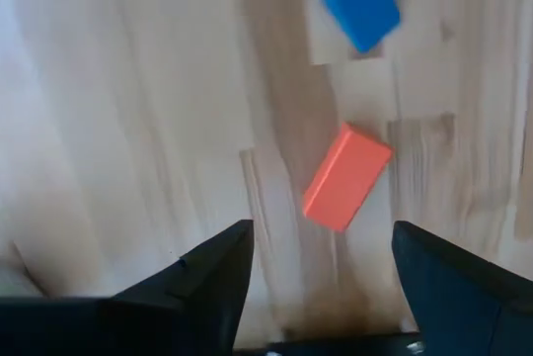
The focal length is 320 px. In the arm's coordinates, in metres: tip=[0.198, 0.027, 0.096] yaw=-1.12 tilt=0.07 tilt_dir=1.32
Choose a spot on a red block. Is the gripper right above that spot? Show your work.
Red block: at (346, 177)
Where the gripper would land: (325, 168)
Error right in the image ~ 0.013 m
Error up in the image ~ -0.005 m
Image right, in the arm's axes = (cos(yaw), sin(yaw)) = (cos(-1.12), sin(-1.12)) = (0.436, -0.900)
Image up, in the arm's axes = (-sin(yaw), cos(yaw)) = (0.900, 0.436)
Move = error right * image right + error up * image up = 0.013 * (0.436, -0.900) + (-0.005) * (0.900, 0.436) = (0.001, -0.014) m
Goal = tip + move = (0.198, 0.027) + (0.001, -0.014) = (0.199, 0.013) m
Length of the move = sqrt(0.001**2 + (-0.014)**2) = 0.014 m
Lined up (within 0.02 m)? 0.014 < 0.02, so yes
